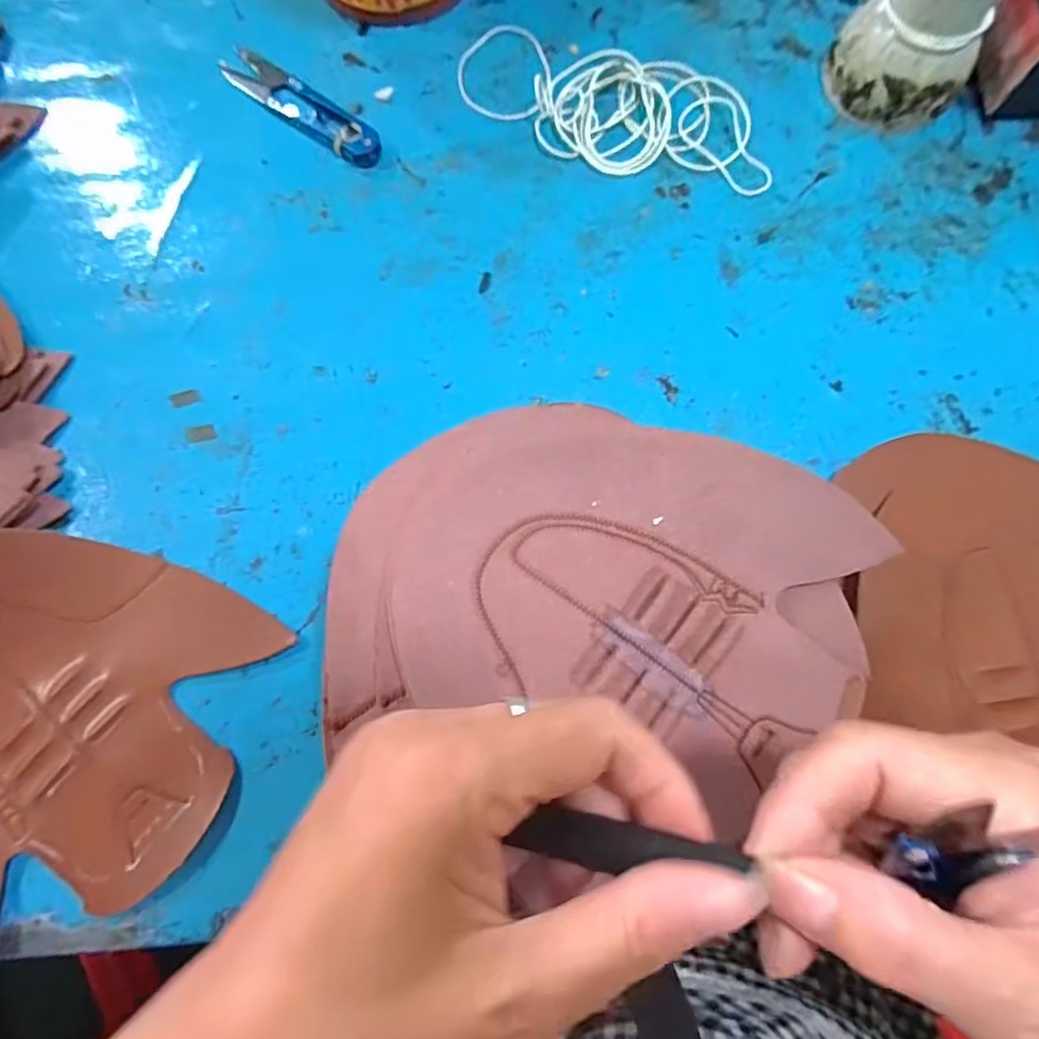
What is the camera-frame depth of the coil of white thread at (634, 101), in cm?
33.3
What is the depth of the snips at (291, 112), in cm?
33.6
